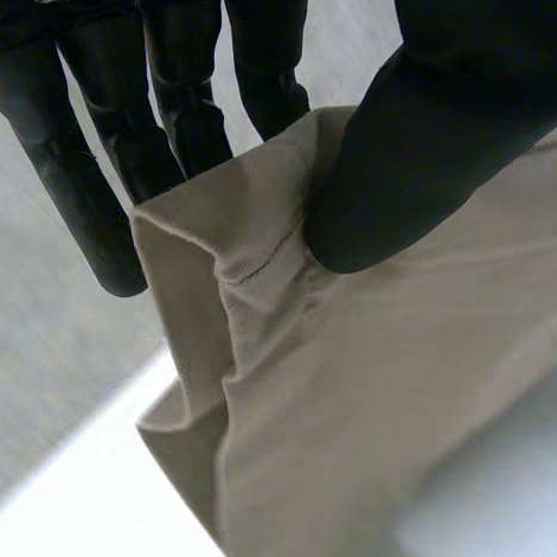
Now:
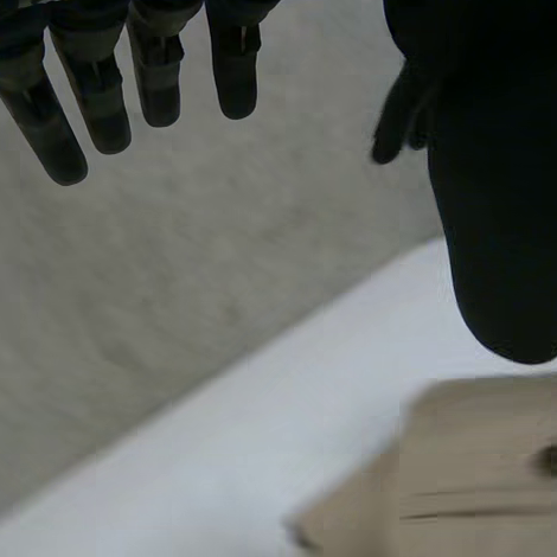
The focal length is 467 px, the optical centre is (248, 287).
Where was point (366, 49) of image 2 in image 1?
out of view
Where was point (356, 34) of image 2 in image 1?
out of view
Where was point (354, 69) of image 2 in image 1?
out of view
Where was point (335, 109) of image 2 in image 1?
out of view
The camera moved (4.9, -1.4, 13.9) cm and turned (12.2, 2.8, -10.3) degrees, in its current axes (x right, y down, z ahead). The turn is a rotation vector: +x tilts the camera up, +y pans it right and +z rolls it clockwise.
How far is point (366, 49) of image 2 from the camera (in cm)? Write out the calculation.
Same point in image 1: out of view, so can't triangulate
Depth by eye ≈ 88.8 cm
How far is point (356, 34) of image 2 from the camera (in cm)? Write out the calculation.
Same point in image 1: out of view, so can't triangulate
Depth by eye ≈ 87.5 cm
